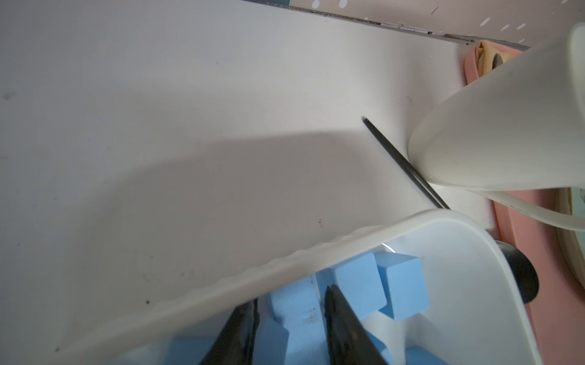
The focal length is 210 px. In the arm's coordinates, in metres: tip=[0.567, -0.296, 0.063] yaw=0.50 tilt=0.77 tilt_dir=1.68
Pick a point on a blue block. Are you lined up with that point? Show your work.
Blue block: pixel (399, 268)
Where the gripper would land if it went straight down: (276, 282)
Offset right in the image ≈ 0.074 m
Offset up in the image ≈ 0.005 m
Image right, in the arm's axes = (cos(yaw), sin(yaw)) = (cos(0.50), sin(0.50)) = (0.878, 0.479)
Image up, in the arm's axes = (-sin(yaw), cos(yaw)) = (-0.479, 0.878)
Move = offset right × image right + offset up × image up = 0.074 × (0.878, 0.479) + 0.005 × (-0.479, 0.878) = (0.063, 0.040) m
New position = tip + move = (0.567, -0.296) + (0.063, 0.040) = (0.630, -0.256) m
Length of the move = √(0.063² + 0.040²) = 0.075 m
Lined up (within 0.02 m)? 0.075 ≥ 0.02, so no
